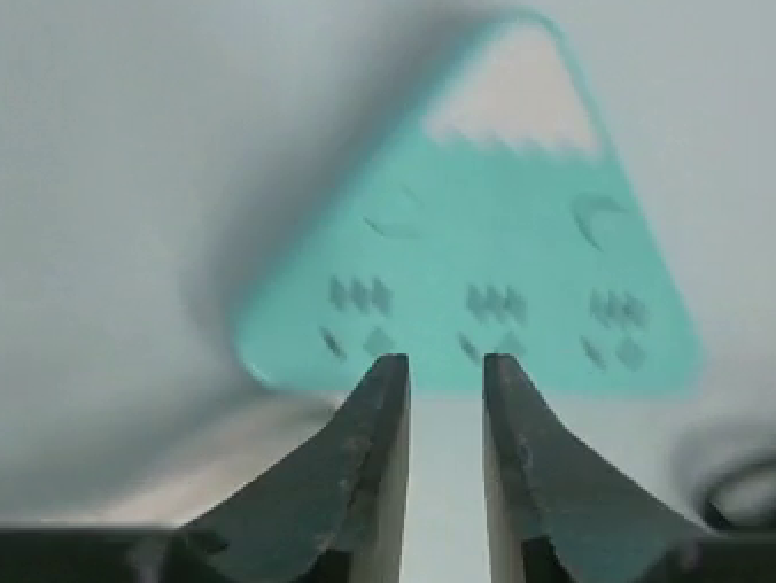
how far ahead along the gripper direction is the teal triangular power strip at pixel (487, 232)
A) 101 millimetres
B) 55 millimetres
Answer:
A
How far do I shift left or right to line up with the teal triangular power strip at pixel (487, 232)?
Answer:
Right: 13 millimetres
